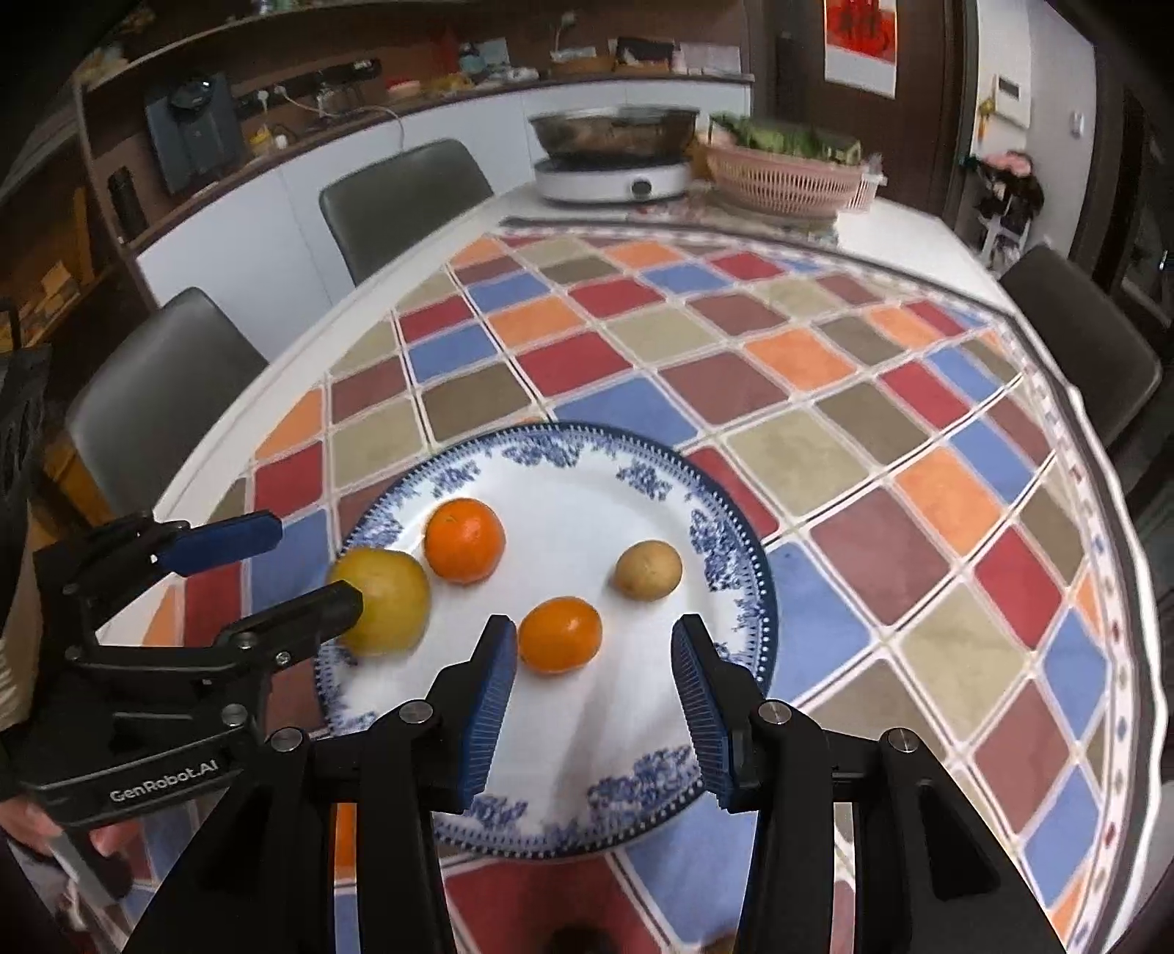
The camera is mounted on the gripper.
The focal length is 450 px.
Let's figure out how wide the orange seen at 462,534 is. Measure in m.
0.037 metres
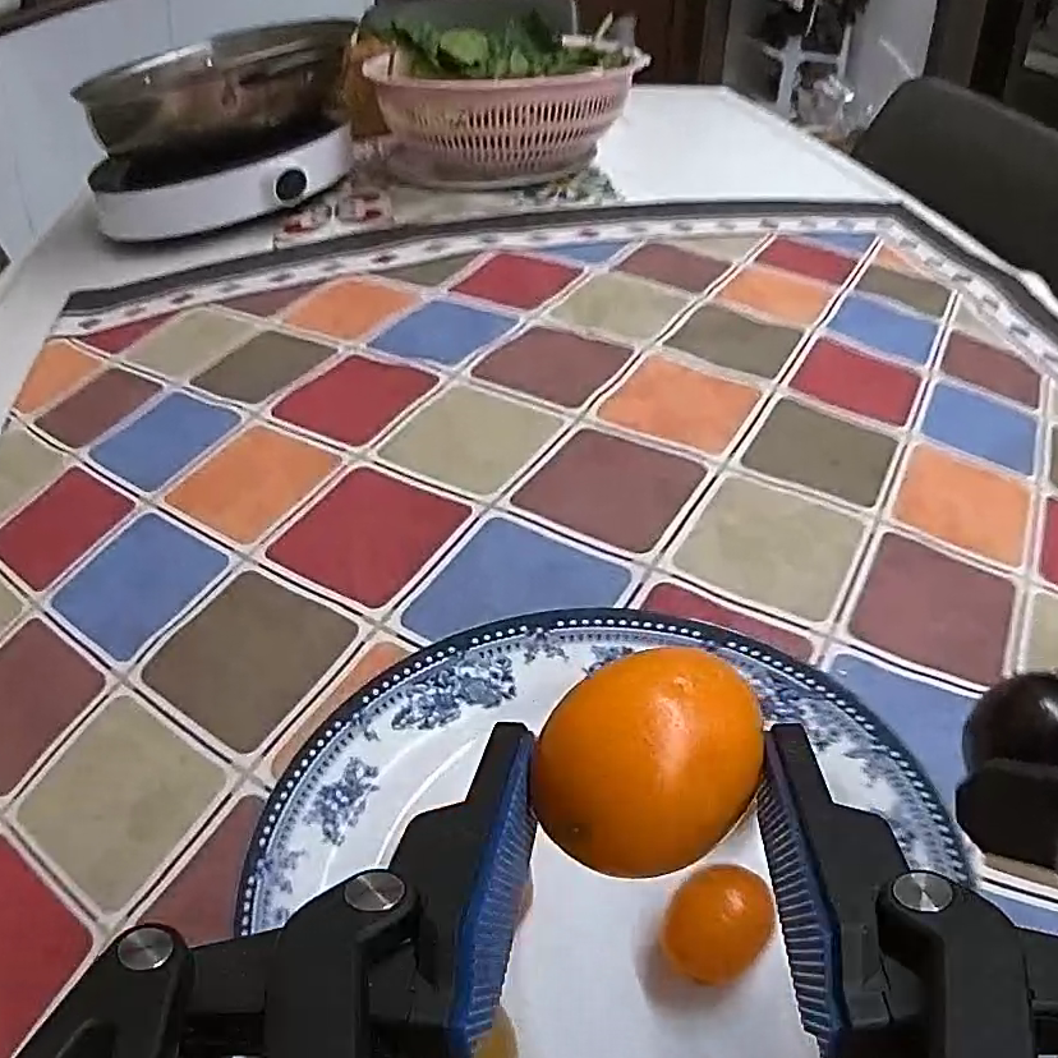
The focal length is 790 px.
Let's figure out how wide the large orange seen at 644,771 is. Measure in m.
0.035 metres
